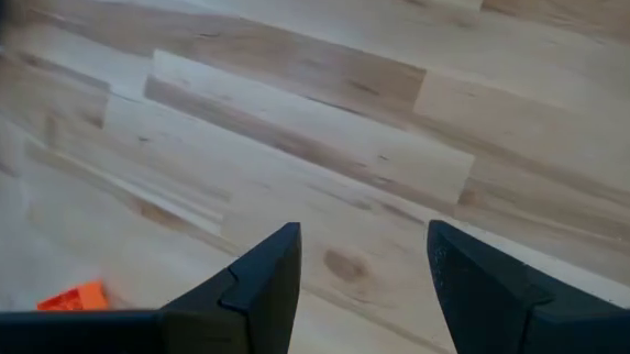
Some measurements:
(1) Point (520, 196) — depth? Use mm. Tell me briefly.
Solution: Point (520, 196) is at a depth of 222mm.
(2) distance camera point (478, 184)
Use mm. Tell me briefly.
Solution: Point (478, 184) sits 231mm from the camera.
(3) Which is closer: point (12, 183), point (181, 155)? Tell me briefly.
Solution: Comparing point (12, 183) with point (181, 155), the nearer to the camera is point (181, 155).
